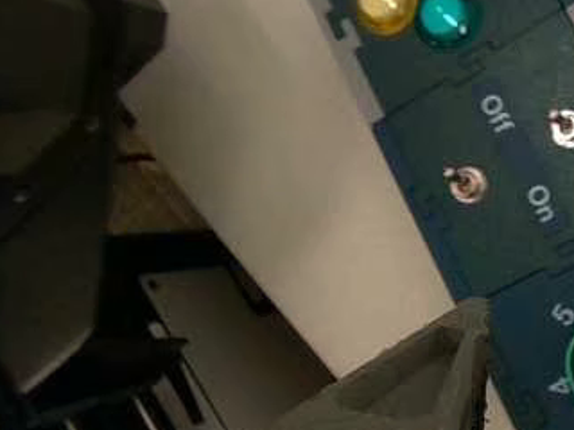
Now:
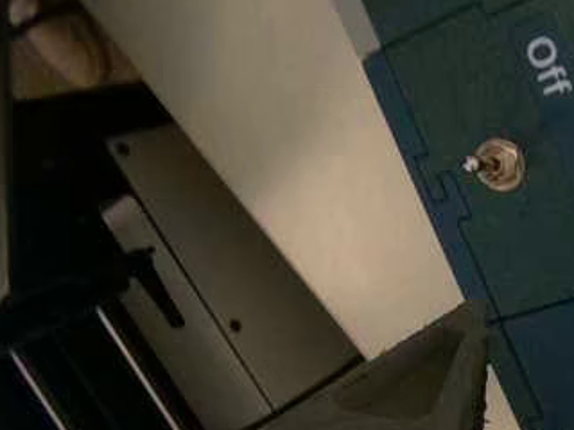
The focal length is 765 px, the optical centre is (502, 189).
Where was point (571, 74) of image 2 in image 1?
[512, 116]
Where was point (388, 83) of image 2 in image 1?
[389, 139]
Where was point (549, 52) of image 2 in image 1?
[497, 104]
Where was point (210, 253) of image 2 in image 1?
[223, 372]
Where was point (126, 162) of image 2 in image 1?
[155, 295]
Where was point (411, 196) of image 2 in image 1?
[403, 264]
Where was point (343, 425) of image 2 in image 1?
on the gripper
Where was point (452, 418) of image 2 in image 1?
on the gripper
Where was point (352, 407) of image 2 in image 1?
on the gripper
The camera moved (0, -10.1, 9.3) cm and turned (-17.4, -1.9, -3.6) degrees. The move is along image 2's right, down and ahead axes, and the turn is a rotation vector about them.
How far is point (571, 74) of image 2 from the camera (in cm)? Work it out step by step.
Match in image 1: (512, 116)
Lens distortion: small
With the camera's turn undone = (512, 116) rotated by (17.4, 1.9, 3.6) degrees = (552, -132)
Disparity in y = -132 - 74 = -206 px
Pixels from centre = -132 - 189 = -321 px
Depth = (focal length * move down - pixels from centre * move ahead) / disparity = (765 * (-10.1) - (-321) * 9.3) / (-206) = (-7726.5 - (-2985.3)) / (-206) = -4741.2 / (-206) = 23.0 cm
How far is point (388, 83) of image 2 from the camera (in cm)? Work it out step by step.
Match in image 1: (389, 139)
Lens distortion: small
With the camera's turn undone = (389, 139) rotated by (17.4, 1.9, 3.6) degrees = (419, -113)
Disparity in y = -113 - 83 = -196 px
Pixels from centre = -113 - 189 = -302 px
Depth = (focal length * move down - pixels from centre * move ahead) / disparity = (765 * (-10.1) - (-302) * 9.3) / (-196) = (-7726.5 - (-2808.6)) / (-196) = -4917.9 / (-196) = 25.1 cm
